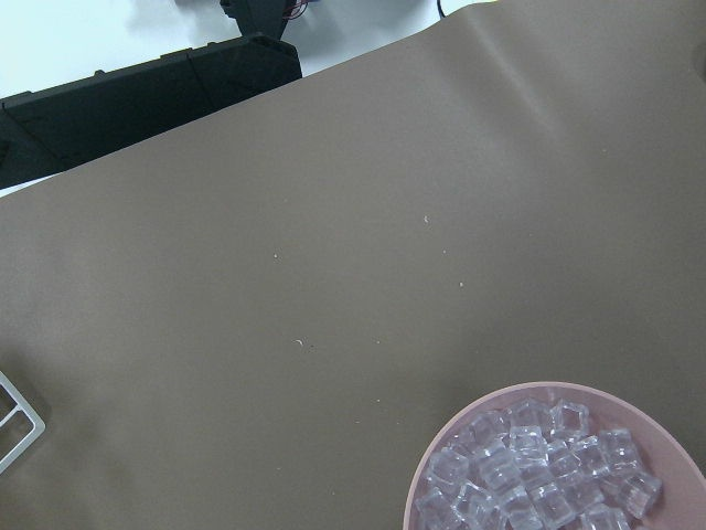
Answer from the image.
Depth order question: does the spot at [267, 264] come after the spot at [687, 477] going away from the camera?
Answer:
yes
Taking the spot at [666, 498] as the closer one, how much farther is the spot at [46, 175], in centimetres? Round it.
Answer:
roughly 24 cm
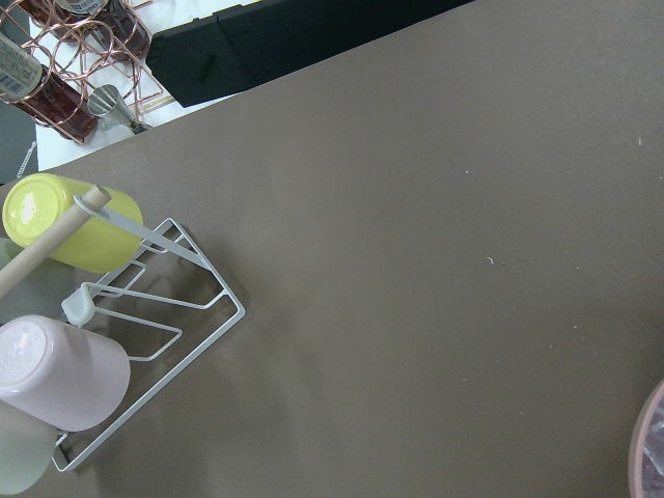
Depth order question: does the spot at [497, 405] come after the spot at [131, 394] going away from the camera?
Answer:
no
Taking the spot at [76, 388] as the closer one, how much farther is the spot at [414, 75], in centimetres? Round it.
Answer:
roughly 15 cm
